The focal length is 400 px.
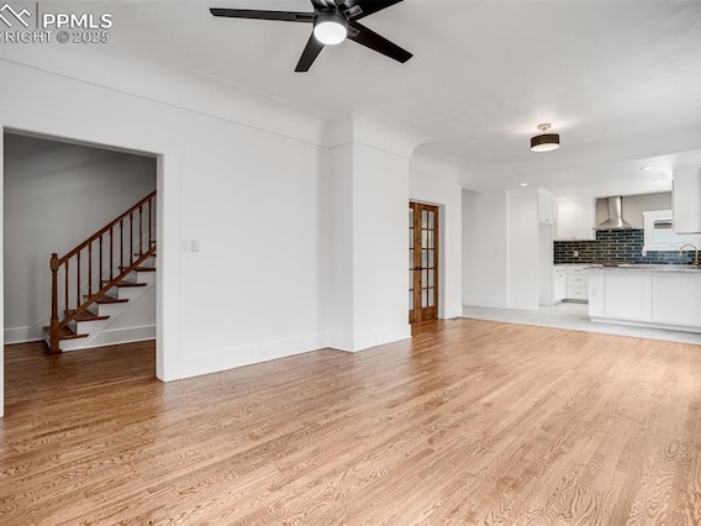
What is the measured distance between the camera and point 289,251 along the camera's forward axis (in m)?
4.72

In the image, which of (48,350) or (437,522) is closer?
(437,522)

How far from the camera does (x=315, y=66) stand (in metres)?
3.56

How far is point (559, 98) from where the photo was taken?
4229 mm

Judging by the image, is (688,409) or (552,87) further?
(552,87)

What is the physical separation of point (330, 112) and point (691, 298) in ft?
19.0

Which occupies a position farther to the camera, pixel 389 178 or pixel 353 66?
pixel 389 178

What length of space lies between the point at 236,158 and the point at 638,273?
6.26 meters

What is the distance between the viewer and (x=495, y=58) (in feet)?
11.2

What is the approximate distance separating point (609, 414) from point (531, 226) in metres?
5.99

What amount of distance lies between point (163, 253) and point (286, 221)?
1.45 m

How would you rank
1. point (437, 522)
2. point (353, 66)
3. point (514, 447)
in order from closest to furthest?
point (437, 522)
point (514, 447)
point (353, 66)

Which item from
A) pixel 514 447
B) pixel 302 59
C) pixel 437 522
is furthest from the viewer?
pixel 302 59

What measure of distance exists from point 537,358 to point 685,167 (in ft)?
14.6

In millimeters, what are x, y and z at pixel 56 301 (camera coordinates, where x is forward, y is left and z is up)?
(4807, 3506, -463)

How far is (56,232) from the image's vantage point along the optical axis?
5.58 m

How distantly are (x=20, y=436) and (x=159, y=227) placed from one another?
1883mm

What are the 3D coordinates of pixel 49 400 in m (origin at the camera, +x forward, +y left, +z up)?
(3.18, 2.37, -1.09)

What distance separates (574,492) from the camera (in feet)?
6.37

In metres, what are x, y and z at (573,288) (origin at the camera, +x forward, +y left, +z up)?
(9.74, -5.42, -0.62)

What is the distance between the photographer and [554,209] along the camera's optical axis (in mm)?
9494

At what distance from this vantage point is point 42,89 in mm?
3055

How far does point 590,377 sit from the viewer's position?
3.80 metres
